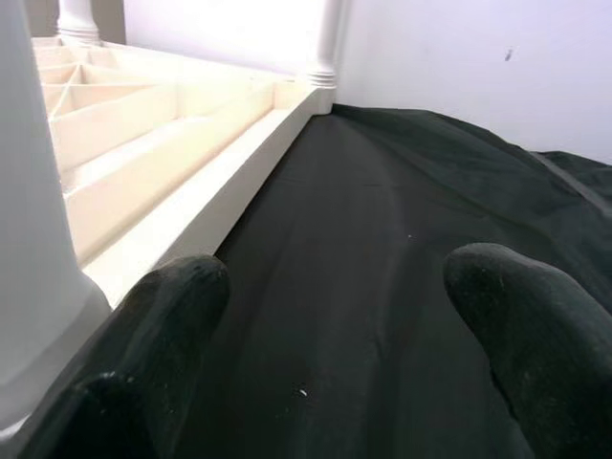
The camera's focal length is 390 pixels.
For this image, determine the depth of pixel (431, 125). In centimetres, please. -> 44.4 cm
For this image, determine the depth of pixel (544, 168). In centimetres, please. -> 40.1 cm
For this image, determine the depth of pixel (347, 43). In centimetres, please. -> 51.4 cm
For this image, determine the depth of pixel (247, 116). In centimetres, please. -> 36.5 cm
